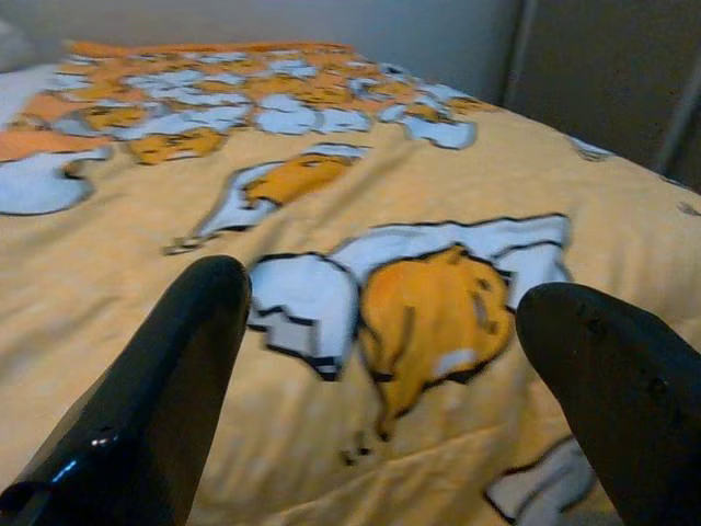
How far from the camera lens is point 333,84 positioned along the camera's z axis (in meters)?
0.879

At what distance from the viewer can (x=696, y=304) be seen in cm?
42.8

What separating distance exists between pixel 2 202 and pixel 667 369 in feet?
1.623

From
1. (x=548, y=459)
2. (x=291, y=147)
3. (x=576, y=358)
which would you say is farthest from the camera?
(x=291, y=147)

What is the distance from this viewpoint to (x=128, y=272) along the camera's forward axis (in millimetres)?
335

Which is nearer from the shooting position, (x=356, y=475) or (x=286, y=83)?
(x=356, y=475)

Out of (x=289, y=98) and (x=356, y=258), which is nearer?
(x=356, y=258)

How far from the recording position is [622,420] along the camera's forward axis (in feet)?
0.238

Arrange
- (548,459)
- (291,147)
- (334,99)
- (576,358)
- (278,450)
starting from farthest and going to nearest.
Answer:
(334,99) → (291,147) → (548,459) → (278,450) → (576,358)

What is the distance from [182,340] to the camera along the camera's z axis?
6.9 cm

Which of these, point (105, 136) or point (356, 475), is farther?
point (105, 136)

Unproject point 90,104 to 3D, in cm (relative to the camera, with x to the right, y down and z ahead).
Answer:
(-44.1, -26.6, 74.8)

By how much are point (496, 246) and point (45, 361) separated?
0.352 m

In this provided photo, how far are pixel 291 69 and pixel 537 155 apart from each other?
0.659 meters

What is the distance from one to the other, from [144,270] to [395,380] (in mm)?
209

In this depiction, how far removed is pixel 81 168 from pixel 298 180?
0.820 feet

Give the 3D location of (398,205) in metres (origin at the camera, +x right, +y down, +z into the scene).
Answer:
(0.048, -0.055, 0.441)

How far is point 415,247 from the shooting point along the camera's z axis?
1.279 ft

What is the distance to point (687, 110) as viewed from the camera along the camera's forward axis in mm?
1058

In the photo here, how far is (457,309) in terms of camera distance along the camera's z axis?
1.159 ft

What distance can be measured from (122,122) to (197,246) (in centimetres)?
41.8

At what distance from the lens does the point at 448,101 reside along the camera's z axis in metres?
0.780

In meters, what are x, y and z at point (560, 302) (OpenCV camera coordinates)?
(0.042, 0.008, 0.088)
